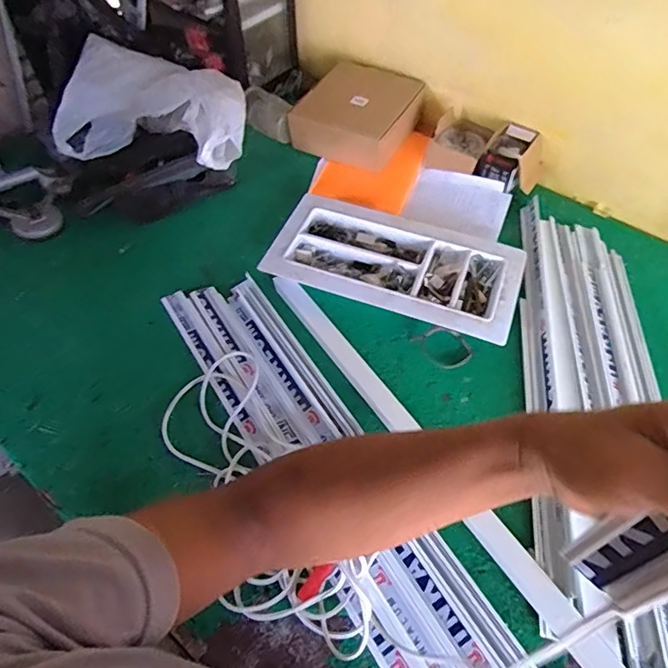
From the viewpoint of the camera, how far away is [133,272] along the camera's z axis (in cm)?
104.3

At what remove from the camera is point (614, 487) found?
0.762 feet

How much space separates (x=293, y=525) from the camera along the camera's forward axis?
1.117 feet

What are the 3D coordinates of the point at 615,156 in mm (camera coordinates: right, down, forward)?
(616, -389, 1117)

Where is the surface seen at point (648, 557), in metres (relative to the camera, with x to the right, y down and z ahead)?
(0.169, 0.120, 0.274)

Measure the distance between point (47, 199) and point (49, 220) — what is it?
0.207 feet

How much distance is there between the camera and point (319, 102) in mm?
1241

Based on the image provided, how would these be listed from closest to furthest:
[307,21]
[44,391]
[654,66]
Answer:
[44,391]
[654,66]
[307,21]

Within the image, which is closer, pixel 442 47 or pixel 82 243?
pixel 82 243

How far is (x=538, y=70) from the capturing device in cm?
112.1

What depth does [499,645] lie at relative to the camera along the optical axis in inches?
26.77

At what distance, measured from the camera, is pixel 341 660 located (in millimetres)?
673

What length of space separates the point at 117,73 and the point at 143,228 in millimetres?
305

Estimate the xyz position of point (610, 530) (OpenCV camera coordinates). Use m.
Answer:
(0.153, 0.108, 0.281)

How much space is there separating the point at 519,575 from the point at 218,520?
1.844 ft

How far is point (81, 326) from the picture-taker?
38.36 inches

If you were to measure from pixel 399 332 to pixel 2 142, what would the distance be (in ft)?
3.509

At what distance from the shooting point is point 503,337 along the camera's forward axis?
0.929m

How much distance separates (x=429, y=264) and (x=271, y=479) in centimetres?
75.9

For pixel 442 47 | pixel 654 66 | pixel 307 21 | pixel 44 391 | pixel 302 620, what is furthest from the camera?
pixel 307 21

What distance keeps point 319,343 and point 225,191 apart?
17.95 inches

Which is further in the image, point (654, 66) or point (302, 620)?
point (654, 66)

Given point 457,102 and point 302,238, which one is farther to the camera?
point 457,102
